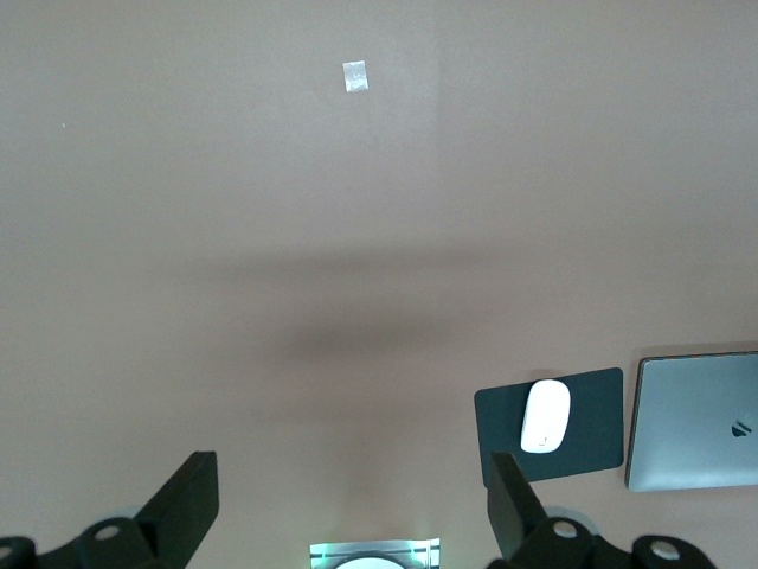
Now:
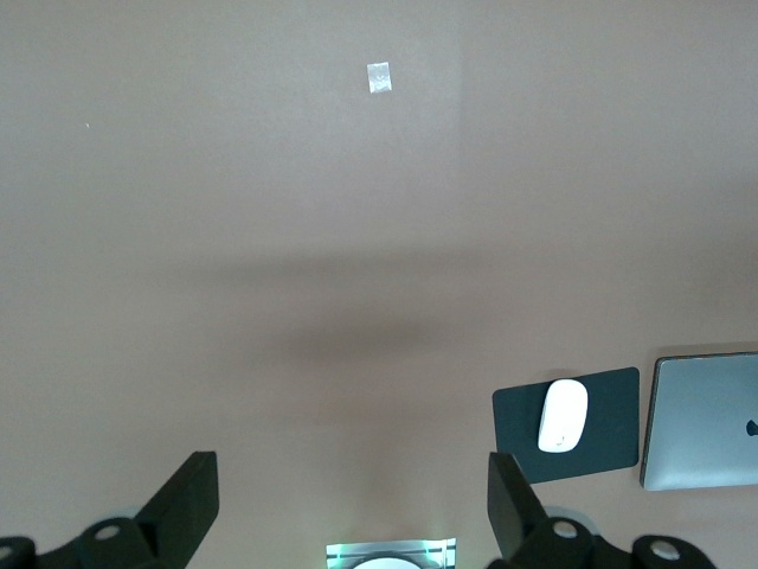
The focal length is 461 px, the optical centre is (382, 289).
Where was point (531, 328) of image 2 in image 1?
[512, 328]
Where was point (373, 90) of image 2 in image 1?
[350, 89]
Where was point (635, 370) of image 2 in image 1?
[619, 370]
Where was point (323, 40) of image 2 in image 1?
[299, 39]
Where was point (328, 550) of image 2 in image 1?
[312, 550]
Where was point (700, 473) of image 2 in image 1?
[685, 474]
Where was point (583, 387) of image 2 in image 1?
[565, 387]
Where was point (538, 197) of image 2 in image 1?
[518, 196]
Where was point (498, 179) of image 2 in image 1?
[476, 178]
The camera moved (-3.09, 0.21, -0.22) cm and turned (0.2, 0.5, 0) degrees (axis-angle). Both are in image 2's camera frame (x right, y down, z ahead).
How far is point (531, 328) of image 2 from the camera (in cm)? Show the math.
In image 1: (512, 328)
Lens distortion: small
With the camera's turn undone = (512, 328) rotated by (-0.2, -0.5, 0) degrees = (508, 330)
Shift in x = 508 - 531 = -23 px
Pixels from centre = 508 - 382 = 126 px
Depth = (focal length * move right - pixels from centre * move ahead) / shift = (461 * (-3.09) - 126 * (-0.22)) / (-23) = (-1424.49 - (-27.72)) / (-23) = -1396.77 / (-23) = 60.7 cm
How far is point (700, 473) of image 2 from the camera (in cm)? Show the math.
In image 1: (685, 474)
Lens distortion: small
With the camera's turn undone = (685, 474) rotated by (-0.2, -0.5, 0) degrees = (680, 475)
Shift in x = 680 - 700 = -20 px
Pixels from centre = 680 - 382 = 298 px
Depth = (focal length * move right - pixels from centre * move ahead) / shift = (461 * (-3.09) - 298 * (-0.22)) / (-20) = (-1424.49 - (-65.56)) / (-20) = -1358.93 / (-20) = 67.9 cm
